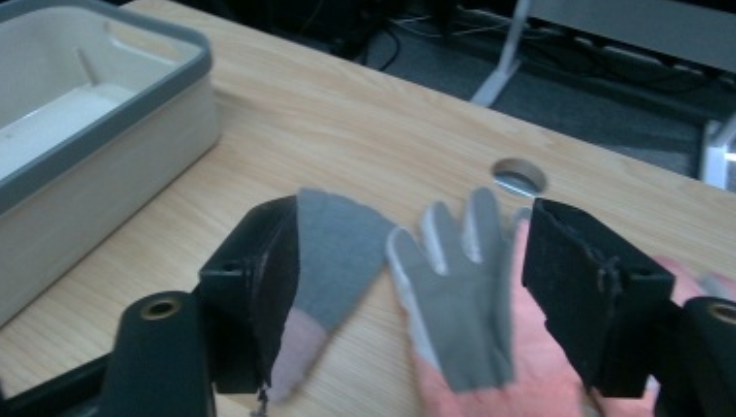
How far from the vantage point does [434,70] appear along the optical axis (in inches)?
65.24

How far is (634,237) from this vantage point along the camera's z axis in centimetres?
33.4

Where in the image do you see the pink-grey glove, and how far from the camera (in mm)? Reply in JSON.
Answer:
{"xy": [465, 334], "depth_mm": 230}

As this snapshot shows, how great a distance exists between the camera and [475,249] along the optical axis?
0.283 meters

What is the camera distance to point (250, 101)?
1.400 ft

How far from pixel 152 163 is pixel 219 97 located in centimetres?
14.1

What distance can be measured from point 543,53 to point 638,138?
58.2 cm

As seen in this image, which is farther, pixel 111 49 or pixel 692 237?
pixel 111 49

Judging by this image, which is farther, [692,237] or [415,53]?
[415,53]

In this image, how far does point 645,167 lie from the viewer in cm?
39.2

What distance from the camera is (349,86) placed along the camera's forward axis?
0.457 m

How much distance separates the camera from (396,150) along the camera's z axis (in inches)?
15.33

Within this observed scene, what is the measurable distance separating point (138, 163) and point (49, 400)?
274 mm

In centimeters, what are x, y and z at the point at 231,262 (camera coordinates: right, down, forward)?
(-2.2, 0.9, 6.8)

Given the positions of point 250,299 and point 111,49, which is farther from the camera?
point 111,49

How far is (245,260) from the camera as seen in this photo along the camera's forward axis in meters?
0.068

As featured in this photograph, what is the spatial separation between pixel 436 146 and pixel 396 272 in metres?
0.162

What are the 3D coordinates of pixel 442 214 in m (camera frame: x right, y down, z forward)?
(0.054, 0.004, 0.306)
